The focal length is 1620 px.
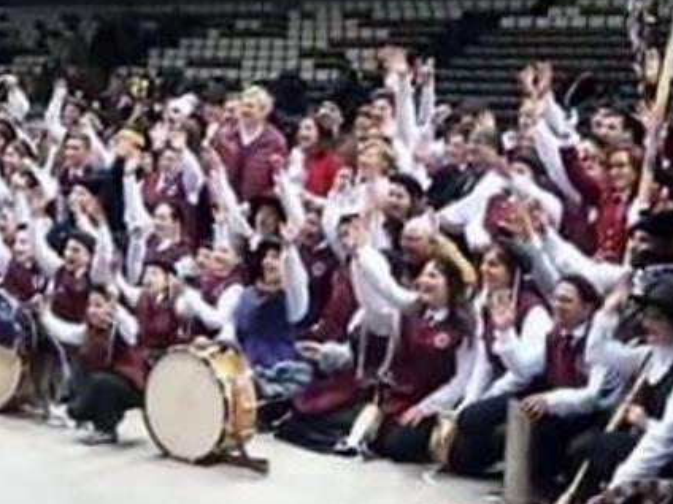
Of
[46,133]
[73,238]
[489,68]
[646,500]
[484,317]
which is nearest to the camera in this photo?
[646,500]

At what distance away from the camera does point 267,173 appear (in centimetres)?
1034

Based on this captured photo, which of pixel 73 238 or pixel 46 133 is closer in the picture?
pixel 73 238

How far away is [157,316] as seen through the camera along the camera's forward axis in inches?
335

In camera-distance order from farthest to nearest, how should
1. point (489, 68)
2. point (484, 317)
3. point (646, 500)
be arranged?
point (489, 68) > point (484, 317) > point (646, 500)

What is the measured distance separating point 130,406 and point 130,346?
0.33 m

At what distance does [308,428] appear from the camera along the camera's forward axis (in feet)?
27.3

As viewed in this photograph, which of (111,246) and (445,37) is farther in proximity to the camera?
(445,37)

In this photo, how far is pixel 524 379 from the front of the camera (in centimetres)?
738

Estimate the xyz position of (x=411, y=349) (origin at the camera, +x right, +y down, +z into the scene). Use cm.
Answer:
(37, 48, 798)

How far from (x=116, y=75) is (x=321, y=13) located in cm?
395

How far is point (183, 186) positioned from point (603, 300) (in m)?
3.98

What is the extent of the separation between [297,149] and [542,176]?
6.08ft

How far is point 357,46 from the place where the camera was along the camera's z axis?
21.3 metres

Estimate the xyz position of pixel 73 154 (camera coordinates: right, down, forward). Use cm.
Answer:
(-184, -68, 1128)

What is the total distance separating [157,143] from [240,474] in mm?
4108

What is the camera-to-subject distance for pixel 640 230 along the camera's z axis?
6925mm

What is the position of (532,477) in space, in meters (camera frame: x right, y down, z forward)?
(0.83, 0.97, 7.04)

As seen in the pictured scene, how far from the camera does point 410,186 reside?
29.4 feet

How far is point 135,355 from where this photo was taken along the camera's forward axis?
8.35m

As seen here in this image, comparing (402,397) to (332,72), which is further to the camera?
(332,72)

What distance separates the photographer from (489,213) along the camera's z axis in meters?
8.93

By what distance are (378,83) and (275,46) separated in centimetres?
403
